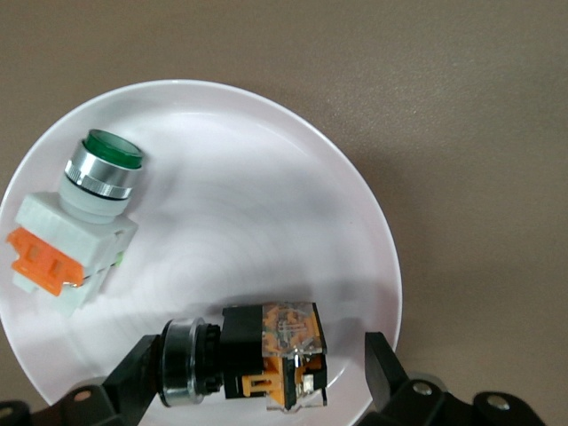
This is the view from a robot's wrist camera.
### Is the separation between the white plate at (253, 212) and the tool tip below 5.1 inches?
yes

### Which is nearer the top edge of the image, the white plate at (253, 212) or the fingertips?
the white plate at (253, 212)

